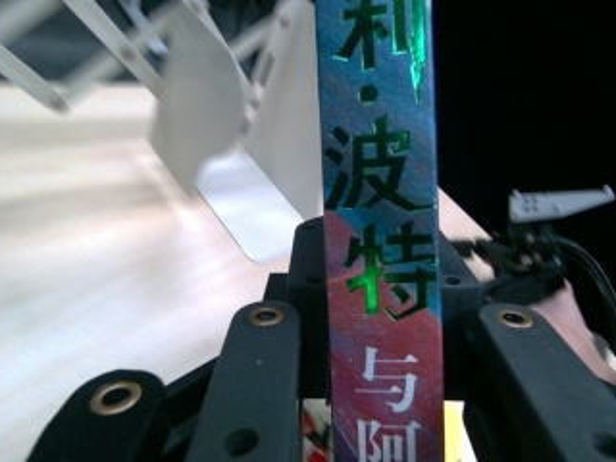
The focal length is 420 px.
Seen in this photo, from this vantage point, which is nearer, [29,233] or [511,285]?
[29,233]

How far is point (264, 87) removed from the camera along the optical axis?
410mm

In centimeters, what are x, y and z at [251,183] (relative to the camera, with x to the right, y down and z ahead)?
(-5.8, -4.9, 43.5)

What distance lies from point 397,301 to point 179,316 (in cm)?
26.3

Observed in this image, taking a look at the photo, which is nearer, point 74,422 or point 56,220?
point 74,422

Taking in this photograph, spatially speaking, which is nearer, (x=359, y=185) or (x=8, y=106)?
(x=359, y=185)

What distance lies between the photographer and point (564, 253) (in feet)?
1.21

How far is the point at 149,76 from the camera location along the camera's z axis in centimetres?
33.5

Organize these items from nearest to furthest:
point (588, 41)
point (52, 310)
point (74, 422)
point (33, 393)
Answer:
point (74, 422)
point (33, 393)
point (52, 310)
point (588, 41)

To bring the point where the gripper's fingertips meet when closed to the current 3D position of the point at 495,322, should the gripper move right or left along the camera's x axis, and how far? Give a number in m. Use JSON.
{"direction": "right", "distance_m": 0.018}

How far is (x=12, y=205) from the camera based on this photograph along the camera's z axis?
0.31 meters

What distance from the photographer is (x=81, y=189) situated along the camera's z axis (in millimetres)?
345

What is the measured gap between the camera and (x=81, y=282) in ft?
0.96

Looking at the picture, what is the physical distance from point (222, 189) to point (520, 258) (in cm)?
29.5

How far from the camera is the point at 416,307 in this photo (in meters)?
0.07

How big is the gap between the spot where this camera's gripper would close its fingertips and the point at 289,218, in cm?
31.2

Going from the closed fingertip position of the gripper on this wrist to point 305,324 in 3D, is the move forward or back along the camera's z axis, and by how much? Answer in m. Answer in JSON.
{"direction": "back", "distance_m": 0.032}

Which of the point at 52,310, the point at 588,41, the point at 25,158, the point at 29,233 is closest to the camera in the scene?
the point at 52,310

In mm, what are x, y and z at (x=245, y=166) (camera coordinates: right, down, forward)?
(-66, -69, 451)

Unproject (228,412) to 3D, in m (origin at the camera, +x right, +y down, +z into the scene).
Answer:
(-0.010, 0.023, 0.054)

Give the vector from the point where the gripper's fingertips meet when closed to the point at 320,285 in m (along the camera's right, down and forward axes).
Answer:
(-0.013, 0.003, -0.032)

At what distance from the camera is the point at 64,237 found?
31.0 cm

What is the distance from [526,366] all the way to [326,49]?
5.7 centimetres

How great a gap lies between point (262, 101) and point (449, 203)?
31.4 centimetres

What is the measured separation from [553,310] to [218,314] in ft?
1.00

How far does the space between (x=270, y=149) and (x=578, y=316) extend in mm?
346

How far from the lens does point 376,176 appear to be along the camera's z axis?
66 mm
